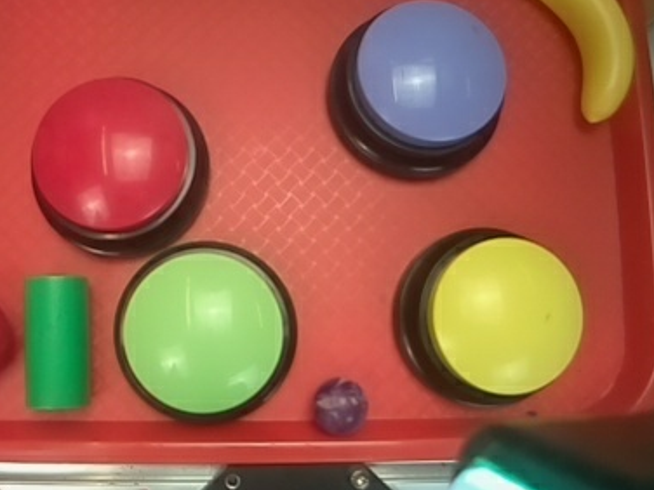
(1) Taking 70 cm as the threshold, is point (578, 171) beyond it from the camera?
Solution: no
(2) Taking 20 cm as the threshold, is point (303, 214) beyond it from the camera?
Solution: yes
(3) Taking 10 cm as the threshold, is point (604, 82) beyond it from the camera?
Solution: yes
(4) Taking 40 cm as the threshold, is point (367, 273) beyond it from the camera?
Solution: no
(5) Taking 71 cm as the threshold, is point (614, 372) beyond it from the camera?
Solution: no
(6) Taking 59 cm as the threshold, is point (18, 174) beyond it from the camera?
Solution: no
